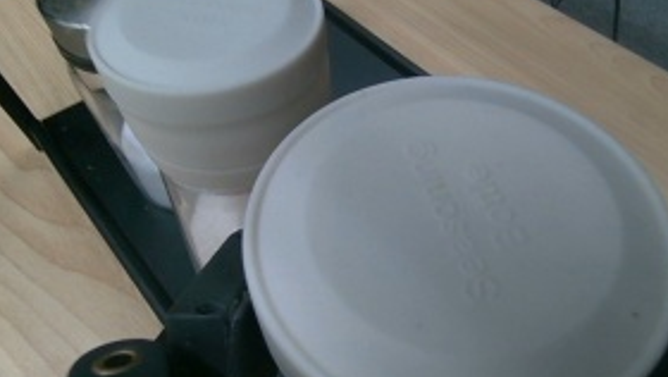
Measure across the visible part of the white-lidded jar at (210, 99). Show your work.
True span ≈ 5.2 cm
Opposite edges: (137, 137), (326, 40)
Span in the image = √((326 − 137)² + (137 − 40)²) = 212 px
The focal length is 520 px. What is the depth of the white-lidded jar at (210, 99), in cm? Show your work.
Depth = focal length × true span ÷ span in the image = 520 × 5.2 ÷ 212 = 12.8 cm
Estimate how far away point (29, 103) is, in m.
0.321
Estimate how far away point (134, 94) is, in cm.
11.4
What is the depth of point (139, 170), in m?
0.236
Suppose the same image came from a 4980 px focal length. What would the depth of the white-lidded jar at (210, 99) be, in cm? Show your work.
Depth = focal length × true span ÷ span in the image = 4980 × 5.2 ÷ 212 = 122.2 cm
